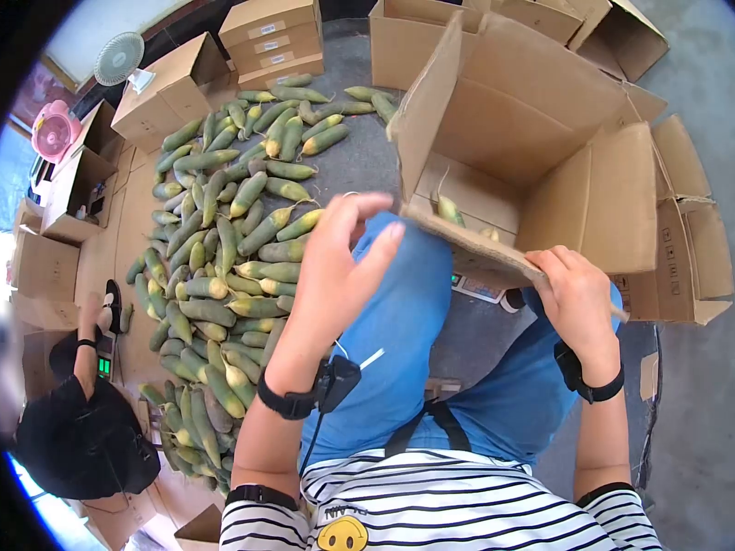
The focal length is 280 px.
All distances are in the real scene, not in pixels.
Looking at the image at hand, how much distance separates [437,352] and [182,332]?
0.741 meters

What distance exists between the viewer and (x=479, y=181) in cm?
67.7

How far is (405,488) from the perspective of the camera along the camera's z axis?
0.221 meters

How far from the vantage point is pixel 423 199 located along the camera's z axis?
0.695 m

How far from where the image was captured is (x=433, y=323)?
350 mm

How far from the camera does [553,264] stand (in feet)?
0.760

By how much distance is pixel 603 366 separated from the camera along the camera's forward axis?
0.201 metres

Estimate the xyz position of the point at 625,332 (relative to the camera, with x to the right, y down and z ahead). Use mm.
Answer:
(941, 204, 699)

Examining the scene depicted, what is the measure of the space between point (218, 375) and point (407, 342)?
1.899 feet

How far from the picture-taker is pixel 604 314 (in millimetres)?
201

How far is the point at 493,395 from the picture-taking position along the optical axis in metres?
0.388

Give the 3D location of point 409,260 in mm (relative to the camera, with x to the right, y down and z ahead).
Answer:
(48, -18, 327)

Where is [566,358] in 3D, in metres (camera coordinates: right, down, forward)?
(0.230, 0.098, 0.261)

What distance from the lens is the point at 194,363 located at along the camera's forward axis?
73.9 cm

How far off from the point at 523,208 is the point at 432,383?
0.545 metres

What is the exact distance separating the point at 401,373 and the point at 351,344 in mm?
75

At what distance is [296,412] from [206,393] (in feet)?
1.965

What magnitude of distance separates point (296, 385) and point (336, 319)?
75 millimetres
